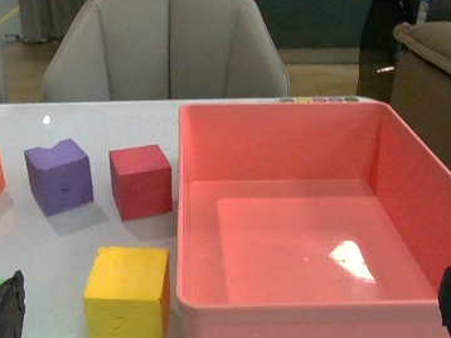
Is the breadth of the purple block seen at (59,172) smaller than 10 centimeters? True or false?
True.
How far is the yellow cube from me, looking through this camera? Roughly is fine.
Maybe 37 centimeters.
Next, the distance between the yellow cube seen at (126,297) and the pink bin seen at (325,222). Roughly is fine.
Straight line: 27 centimeters.
